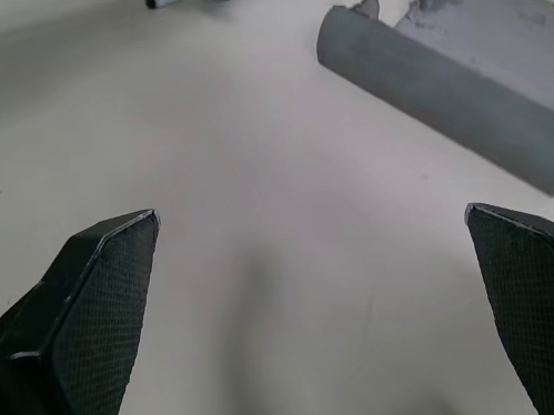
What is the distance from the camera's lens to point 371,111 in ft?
0.808

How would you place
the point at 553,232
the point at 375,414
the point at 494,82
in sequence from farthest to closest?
the point at 494,82
the point at 375,414
the point at 553,232

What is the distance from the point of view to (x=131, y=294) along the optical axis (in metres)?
0.083

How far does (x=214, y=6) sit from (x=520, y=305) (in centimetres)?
30.5

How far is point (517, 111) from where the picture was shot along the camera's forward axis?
0.714ft

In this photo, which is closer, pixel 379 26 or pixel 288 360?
pixel 288 360

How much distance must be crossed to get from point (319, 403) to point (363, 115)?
0.157m

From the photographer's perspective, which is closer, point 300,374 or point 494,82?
point 300,374

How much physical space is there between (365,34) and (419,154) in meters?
0.080

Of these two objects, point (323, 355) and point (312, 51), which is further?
point (312, 51)

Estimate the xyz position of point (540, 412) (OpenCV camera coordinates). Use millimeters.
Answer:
(45, 35, 75)

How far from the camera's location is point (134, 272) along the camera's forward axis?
0.086m

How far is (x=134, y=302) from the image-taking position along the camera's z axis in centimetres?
8.5

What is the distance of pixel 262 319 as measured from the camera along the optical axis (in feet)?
0.508

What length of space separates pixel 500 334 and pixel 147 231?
0.248 ft

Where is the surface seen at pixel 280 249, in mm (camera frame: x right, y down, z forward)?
(1, 16, 173)

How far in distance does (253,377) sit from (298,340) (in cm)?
2.0

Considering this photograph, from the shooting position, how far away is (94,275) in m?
0.068

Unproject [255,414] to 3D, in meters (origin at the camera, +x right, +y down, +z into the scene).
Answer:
(-0.006, 0.064, 0.135)

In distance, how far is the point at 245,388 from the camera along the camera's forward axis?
14.0 cm

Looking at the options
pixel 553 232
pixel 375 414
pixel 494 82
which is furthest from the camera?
pixel 494 82

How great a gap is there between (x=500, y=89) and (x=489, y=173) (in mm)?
44

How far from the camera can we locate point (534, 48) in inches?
11.07
